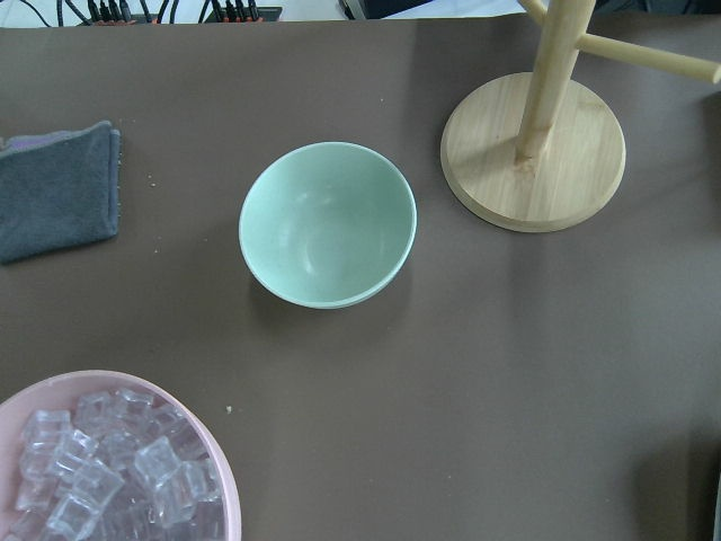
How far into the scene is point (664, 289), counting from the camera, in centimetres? ~39.5cm.
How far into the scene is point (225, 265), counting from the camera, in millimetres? ~450mm.
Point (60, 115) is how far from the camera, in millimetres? ~532mm.
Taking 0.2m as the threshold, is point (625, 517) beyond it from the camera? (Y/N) Y.
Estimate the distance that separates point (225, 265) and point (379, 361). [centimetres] ~15.7cm.
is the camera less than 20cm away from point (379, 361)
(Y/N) N.
